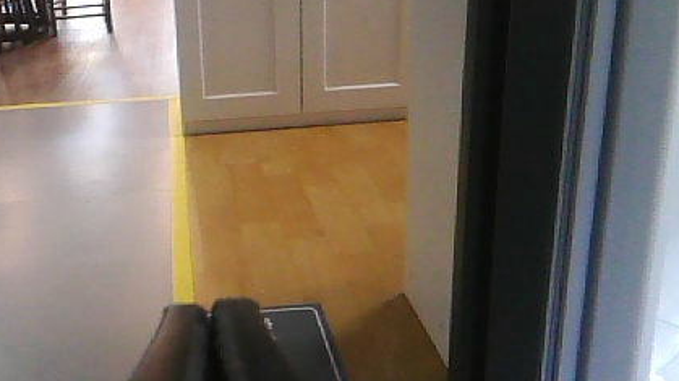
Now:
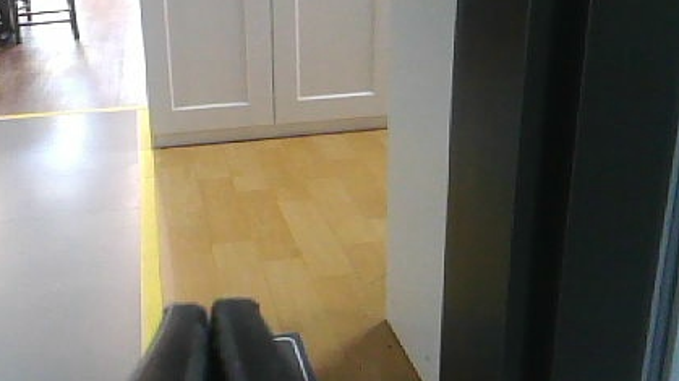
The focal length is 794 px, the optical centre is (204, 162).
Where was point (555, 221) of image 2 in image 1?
[501, 133]
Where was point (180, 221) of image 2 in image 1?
[209, 202]
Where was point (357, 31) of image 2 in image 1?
[382, 24]
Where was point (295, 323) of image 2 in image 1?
[318, 295]
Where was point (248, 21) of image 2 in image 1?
[277, 14]
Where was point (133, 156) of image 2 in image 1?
[165, 142]
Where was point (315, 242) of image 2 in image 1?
[337, 223]
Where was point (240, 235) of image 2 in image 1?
[266, 216]
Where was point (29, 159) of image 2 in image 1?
[65, 144]
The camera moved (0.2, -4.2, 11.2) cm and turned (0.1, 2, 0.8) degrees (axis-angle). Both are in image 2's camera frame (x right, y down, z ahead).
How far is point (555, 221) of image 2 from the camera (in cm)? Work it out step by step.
Same point in image 1: (501, 133)
Lens distortion: small
Corrected for the turn = (501, 133) rotated by (-0.1, -2, -0.8) degrees = (469, 131)
Shift in y = 131 − 221 = -90 px
Pixels from centre = 131 − 162 = -31 px
Depth = (focal length × move down − pixels from centre × move ahead) / shift = (794 × (-4.2) − (-31) × 11.2) / (-90) = (-3334.8 − (-347.2)) / (-90) = -2987.6 / (-90) = 33.2 cm
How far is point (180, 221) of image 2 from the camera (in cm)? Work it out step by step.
Same point in image 1: (209, 202)
Lens distortion: small
Corrected for the turn = (209, 202) rotated by (-0.1, -2, -0.8) degrees = (182, 204)
Shift in y = 204 − 221 = -17 px
Pixels from centre = 204 − 162 = 42 px
Depth = (focal length × move down − pixels from centre × move ahead) / shift = (794 × (-4.2) − 42 × 11.2) / (-17) = (-3334.8 − 470.4) / (-17) = -3805.2 / (-17) = 223.8 cm
